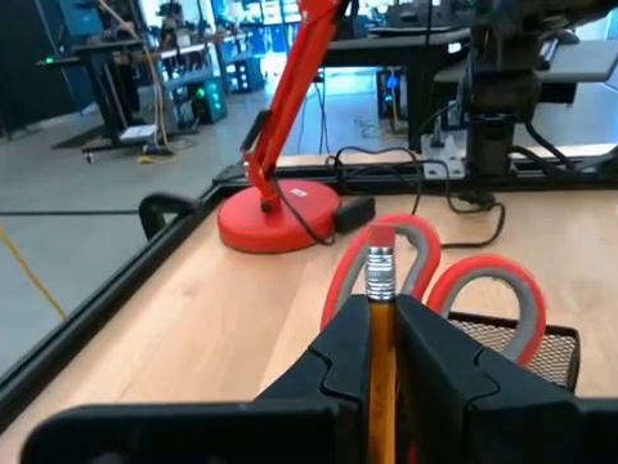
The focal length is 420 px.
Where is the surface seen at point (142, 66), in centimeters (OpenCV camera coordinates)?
(-146.7, -146.6, 381.5)

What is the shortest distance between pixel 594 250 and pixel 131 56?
12.951 ft

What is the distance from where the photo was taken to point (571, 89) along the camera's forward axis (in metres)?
0.793

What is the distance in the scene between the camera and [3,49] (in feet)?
13.954

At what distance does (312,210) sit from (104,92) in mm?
3804

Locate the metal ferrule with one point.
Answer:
(379, 273)

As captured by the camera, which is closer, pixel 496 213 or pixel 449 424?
pixel 449 424

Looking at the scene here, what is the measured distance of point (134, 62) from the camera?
11.871 feet

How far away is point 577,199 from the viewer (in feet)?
1.514

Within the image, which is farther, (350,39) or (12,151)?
(12,151)

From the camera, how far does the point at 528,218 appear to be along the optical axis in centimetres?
43.8

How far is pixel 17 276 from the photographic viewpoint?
216.1 centimetres

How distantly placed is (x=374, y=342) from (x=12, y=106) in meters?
5.434

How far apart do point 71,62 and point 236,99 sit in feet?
7.533

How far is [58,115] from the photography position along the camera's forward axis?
4.727 m

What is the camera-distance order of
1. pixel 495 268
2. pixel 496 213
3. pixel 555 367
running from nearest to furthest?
pixel 495 268, pixel 555 367, pixel 496 213

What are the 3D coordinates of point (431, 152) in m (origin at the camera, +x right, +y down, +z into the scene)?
(0.178, -0.114, 0.589)

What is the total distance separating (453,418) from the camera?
6.3 cm
